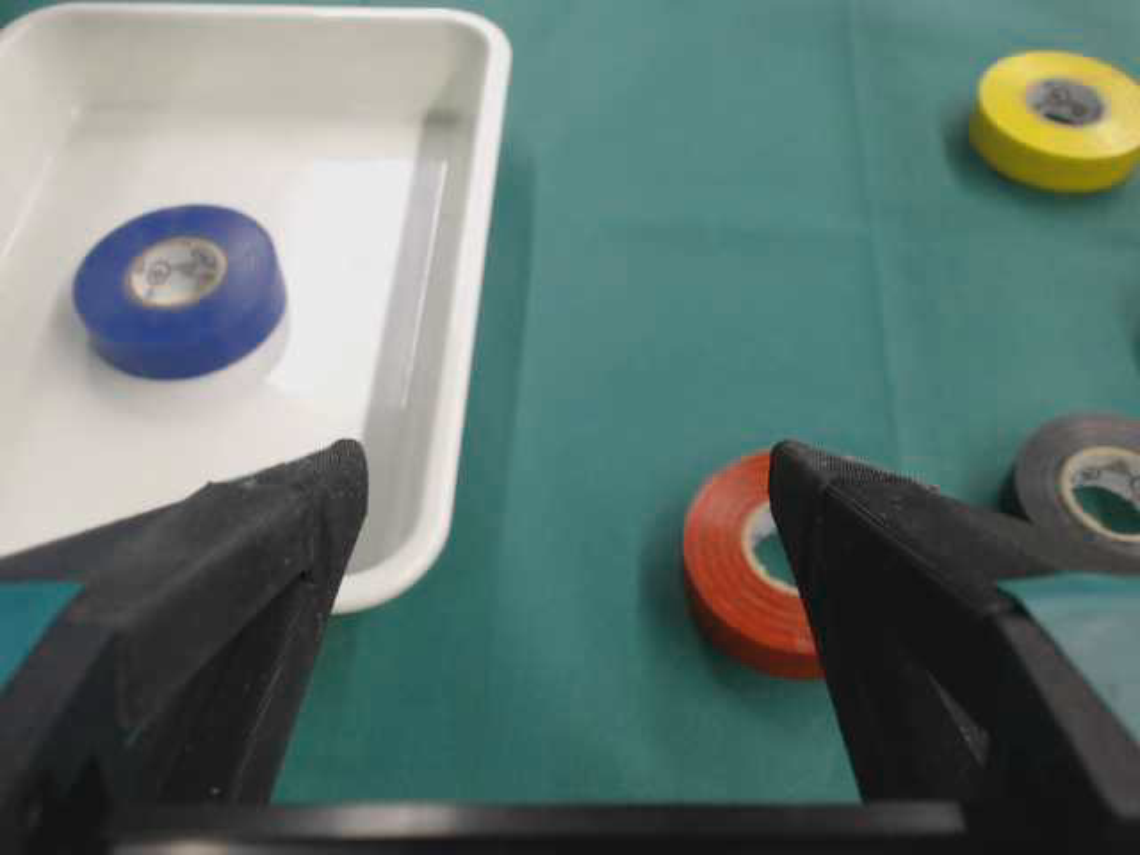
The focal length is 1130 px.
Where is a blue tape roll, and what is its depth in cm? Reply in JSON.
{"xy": [180, 293], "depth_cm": 43.7}
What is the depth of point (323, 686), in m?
0.349
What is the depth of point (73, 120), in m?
0.512
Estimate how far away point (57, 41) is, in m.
0.493
